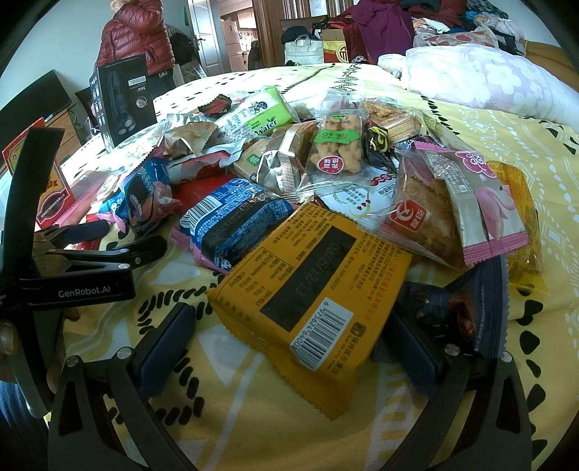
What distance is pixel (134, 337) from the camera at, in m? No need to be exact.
0.09 m from the camera.
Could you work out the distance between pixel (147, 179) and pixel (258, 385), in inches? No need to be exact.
I get 7 in.
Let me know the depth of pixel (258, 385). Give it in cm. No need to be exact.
7 cm.
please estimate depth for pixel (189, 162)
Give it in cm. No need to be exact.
Close to 17 cm.
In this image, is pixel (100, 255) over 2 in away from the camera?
yes
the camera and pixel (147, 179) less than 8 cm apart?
no
